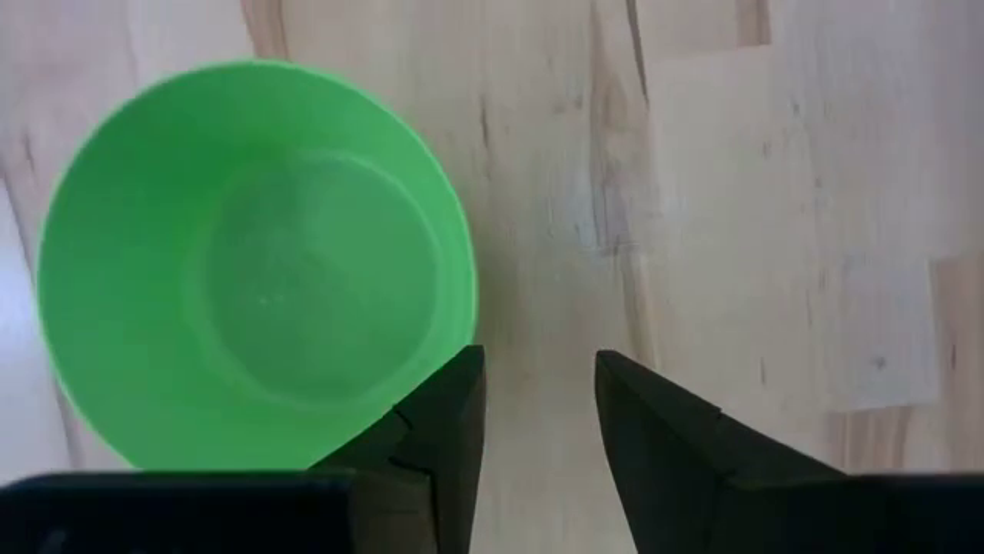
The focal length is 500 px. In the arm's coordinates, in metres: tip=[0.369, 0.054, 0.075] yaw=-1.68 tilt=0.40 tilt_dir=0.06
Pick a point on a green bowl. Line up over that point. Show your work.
Green bowl: pixel (257, 270)
Spot straight below the gripper: (539, 345)
Gap right in the image ~ -0.099 m
Gap up in the image ~ 0.027 m
Image right, in the arm's axes = (cos(yaw), sin(yaw)) = (cos(-1.68), sin(-1.68)) = (-0.109, -0.994)
Image up, in the arm's axes = (-sin(yaw), cos(yaw)) = (0.994, -0.109)
Move = gap right * image right + gap up * image up = -0.099 * (-0.109, -0.994) + 0.027 * (0.994, -0.109) = (0.038, 0.095) m
Goal = tip + move = (0.369, 0.054) + (0.038, 0.095) = (0.407, 0.149) m
Distance to move = sqrt(0.038**2 + 0.095**2) = 0.102 m
Lined up already (within 0.02 m)? 0.102 >= 0.02, so no
